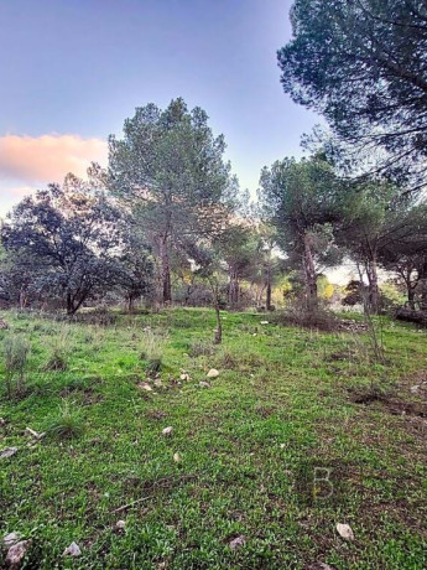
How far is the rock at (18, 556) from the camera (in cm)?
112.5
